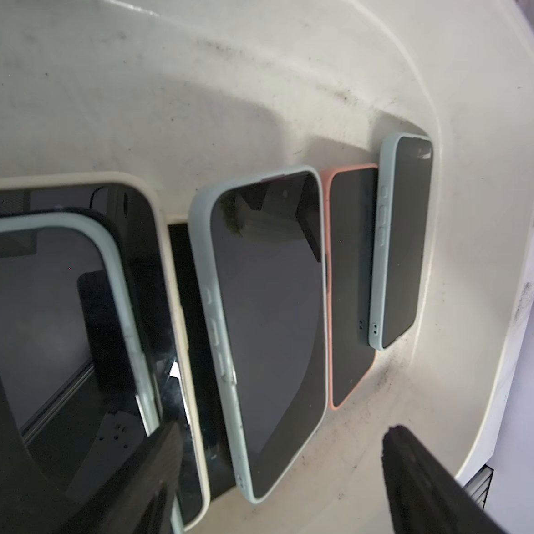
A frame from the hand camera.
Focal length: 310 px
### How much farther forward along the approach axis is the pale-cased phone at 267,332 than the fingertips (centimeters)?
5.9 cm

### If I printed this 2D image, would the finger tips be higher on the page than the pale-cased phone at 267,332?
no

